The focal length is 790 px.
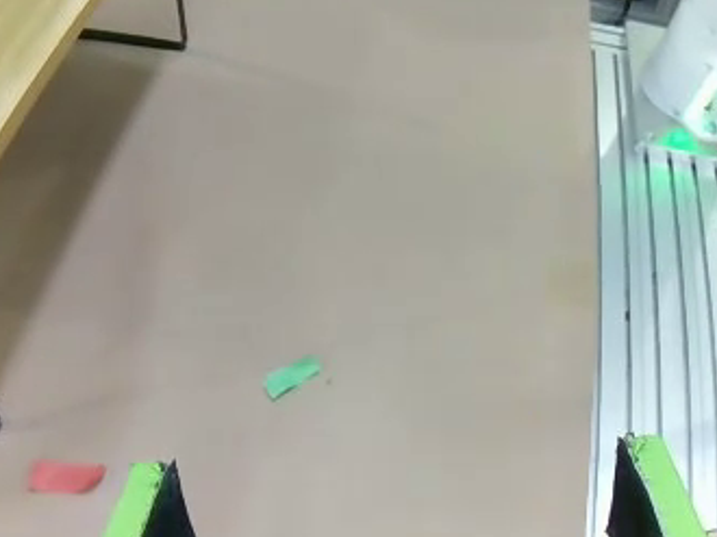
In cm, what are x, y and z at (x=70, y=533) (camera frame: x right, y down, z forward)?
(-18.0, 16.9, 45.7)

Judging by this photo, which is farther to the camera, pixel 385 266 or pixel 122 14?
pixel 122 14

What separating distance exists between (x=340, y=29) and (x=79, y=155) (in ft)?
0.932

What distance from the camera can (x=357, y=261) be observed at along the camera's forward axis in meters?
0.594

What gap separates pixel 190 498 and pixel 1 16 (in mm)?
353

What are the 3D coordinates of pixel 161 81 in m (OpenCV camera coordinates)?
(-0.180, -0.171, 0.695)

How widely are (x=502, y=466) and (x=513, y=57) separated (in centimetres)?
41.6

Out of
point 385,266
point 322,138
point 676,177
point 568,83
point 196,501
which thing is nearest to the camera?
point 196,501

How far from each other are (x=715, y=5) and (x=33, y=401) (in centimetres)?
78.2

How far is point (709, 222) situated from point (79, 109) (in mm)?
675

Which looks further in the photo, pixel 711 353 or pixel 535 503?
pixel 711 353

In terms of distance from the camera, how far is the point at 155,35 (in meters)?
0.729

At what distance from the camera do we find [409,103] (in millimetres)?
695

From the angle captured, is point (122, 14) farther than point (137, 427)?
Yes

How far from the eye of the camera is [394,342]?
556 millimetres

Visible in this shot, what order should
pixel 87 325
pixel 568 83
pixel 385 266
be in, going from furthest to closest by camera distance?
pixel 568 83, pixel 385 266, pixel 87 325

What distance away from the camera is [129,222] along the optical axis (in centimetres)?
59.9

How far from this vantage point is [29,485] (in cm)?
47.3

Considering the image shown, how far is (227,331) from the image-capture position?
0.552 metres

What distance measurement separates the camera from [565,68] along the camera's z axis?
2.430 feet

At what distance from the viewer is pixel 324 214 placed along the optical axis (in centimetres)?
61.7

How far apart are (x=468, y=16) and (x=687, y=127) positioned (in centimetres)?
32.2

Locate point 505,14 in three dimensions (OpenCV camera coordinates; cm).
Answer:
(15.4, -26.4, 78.6)
